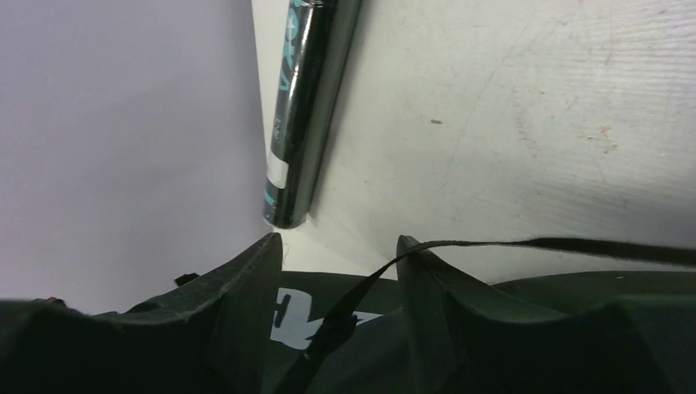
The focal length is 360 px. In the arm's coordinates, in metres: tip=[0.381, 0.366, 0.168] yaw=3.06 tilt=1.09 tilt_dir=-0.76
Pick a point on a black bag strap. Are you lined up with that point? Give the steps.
Black bag strap: at (648, 254)
Going straight down, the gripper lands at: (539, 186)
Gap right in the image ≈ 0.064 m
Gap up in the image ≈ -0.025 m
Image right, in the arm's axes = (cos(yaw), sin(yaw)) = (cos(3.06), sin(3.06)) = (-0.997, 0.082)
Image up, in the arm's axes = (-sin(yaw), cos(yaw)) = (-0.082, -0.997)
Move = gap right × image right + gap up × image up = 0.064 × (-0.997, 0.082) + (-0.025) × (-0.082, -0.997) = (-0.062, 0.030) m
New position = tip + move = (0.381, 0.366) + (-0.062, 0.030) = (0.319, 0.396) m
Length of the move = √((-0.062)² + 0.030²) = 0.069 m
Lined up (within 0.02 m)? 0.069 ≥ 0.02, so no
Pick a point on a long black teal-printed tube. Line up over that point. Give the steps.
Long black teal-printed tube: at (320, 24)
Going straight down, the gripper lands at: (539, 186)
Gap right in the image ≈ -0.190 m
Gap up in the image ≈ 0.120 m
Image right, in the arm's axes = (cos(yaw), sin(yaw)) = (cos(3.06), sin(3.06)) = (-0.997, 0.082)
Image up, in the arm's axes = (-sin(yaw), cos(yaw)) = (-0.082, -0.997)
Move = gap right × image right + gap up × image up = -0.190 × (-0.997, 0.082) + 0.120 × (-0.082, -0.997) = (0.180, -0.135) m
New position = tip + move = (0.381, 0.366) + (0.180, -0.135) = (0.561, 0.231) m
Length of the move = √(0.180² + (-0.135)²) = 0.225 m
Lined up before the move (within 0.02 m)? 0.225 ≥ 0.02, so no
